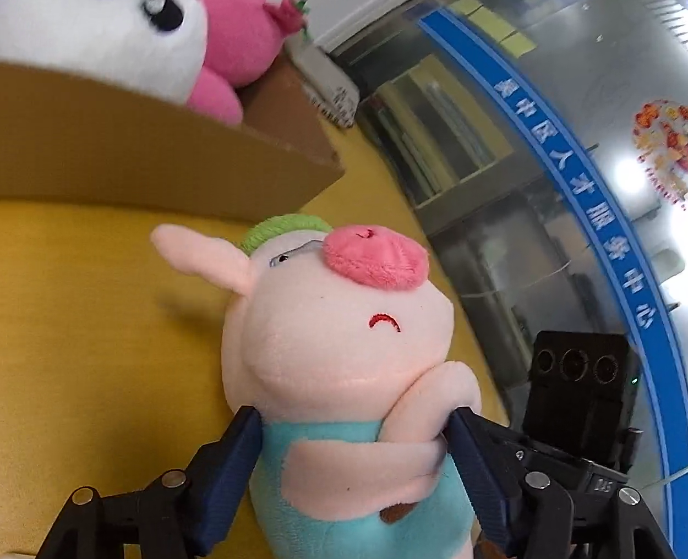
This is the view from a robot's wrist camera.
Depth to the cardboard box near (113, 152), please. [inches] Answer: 5.2 in.
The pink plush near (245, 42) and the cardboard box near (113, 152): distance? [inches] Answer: 7.9 in.
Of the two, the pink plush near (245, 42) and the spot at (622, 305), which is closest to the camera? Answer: The pink plush near (245, 42).
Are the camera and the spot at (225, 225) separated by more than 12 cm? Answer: Yes.
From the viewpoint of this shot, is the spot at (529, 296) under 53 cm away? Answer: No.
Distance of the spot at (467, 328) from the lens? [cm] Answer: 71.1 cm.
